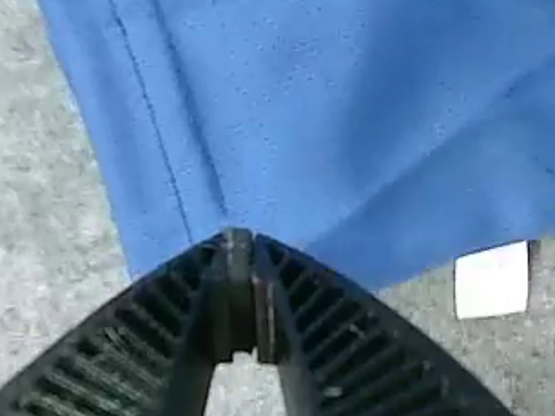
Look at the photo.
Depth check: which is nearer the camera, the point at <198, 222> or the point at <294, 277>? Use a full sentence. Looking at the point at <198, 222> and the point at <294, 277>, what sits nearer the lens is the point at <294, 277>.
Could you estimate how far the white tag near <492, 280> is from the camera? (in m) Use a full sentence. Looking through the camera, the white tag near <492, 280> is about 0.166 m away.
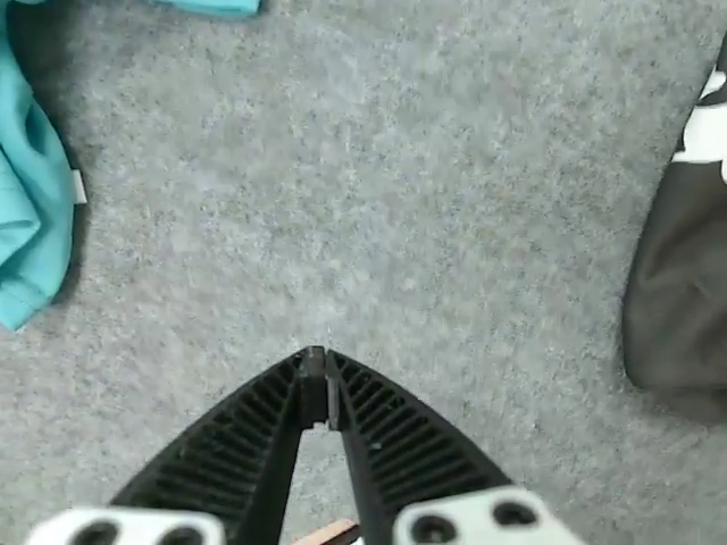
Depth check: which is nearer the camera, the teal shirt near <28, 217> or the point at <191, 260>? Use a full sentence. Looking at the teal shirt near <28, 217> and the point at <191, 260>, what sits nearer the lens is the teal shirt near <28, 217>.
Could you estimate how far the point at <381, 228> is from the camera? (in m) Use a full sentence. Looking through the camera, the point at <381, 228> is about 0.226 m away.
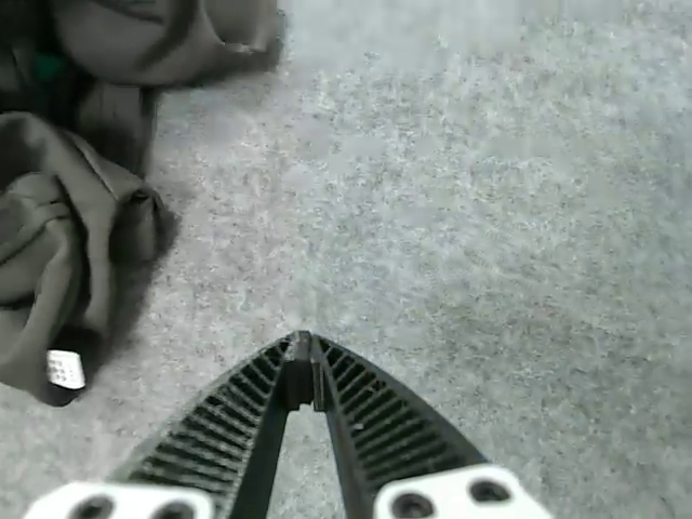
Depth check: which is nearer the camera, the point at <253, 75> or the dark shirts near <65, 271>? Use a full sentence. Looking at the point at <253, 75> and the dark shirts near <65, 271>, what sits nearer the lens is the dark shirts near <65, 271>.
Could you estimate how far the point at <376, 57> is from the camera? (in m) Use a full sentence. Looking through the camera, the point at <376, 57> is about 0.216 m away.
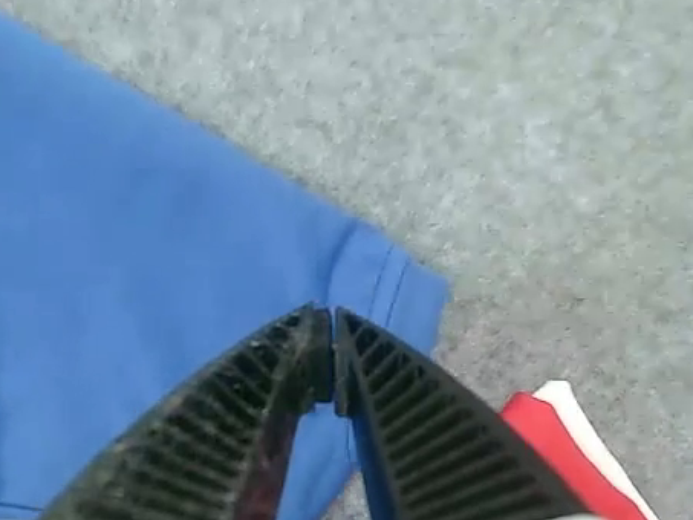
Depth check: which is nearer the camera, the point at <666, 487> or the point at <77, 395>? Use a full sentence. Looking at the point at <666, 487> and the point at <77, 395>, what sits nearer the lens is the point at <77, 395>.
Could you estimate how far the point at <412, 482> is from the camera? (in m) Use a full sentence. Looking through the camera, the point at <412, 482> is about 0.091 m away.
